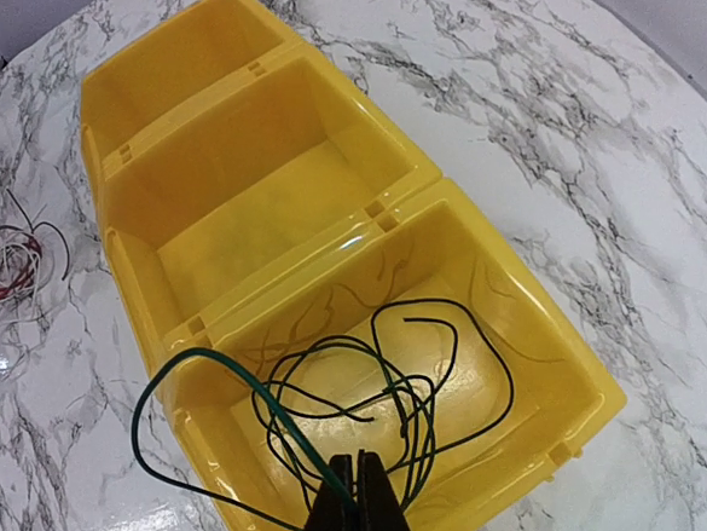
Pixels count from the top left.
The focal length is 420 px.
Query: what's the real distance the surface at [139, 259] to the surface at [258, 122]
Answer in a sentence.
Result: The distance from the surface at [139, 259] to the surface at [258, 122] is 110 millimeters.
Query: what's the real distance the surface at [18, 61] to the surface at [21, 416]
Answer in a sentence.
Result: The distance from the surface at [18, 61] to the surface at [21, 416] is 564 millimeters.
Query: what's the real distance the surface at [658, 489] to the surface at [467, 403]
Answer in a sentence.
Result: The distance from the surface at [658, 489] to the surface at [467, 403] is 133 millimeters.
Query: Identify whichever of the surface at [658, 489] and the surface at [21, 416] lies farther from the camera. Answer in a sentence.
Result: Ranking the surface at [658, 489] and the surface at [21, 416] by depth, the farther comes out as the surface at [21, 416].
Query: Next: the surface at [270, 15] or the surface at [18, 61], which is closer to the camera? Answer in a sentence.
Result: Looking at the surface at [270, 15] and the surface at [18, 61], what sits nearer the lens is the surface at [270, 15].
